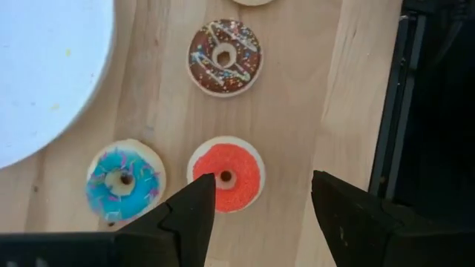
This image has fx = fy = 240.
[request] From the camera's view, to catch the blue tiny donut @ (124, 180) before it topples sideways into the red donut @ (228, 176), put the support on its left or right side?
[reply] right
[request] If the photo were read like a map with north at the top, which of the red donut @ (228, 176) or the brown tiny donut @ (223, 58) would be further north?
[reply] the brown tiny donut
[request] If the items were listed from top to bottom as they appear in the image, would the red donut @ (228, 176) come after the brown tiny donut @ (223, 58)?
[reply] yes
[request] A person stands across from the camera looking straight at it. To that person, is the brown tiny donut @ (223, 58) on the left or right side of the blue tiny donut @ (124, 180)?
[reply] left
